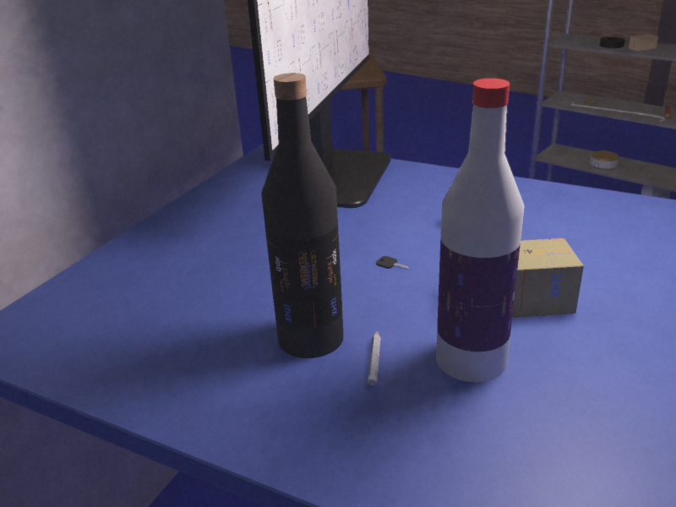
The offset in depth of the key seen at x=389, y=263 relative to the pencil seen at x=373, y=360 is 18.3 cm.
Of the monitor seen at x=327, y=65 and the bottle seen at x=302, y=232, the one farther from the camera is the monitor.
Seen from the camera, the spot at pixel x=294, y=258 lies at a depth of 66.4 cm.
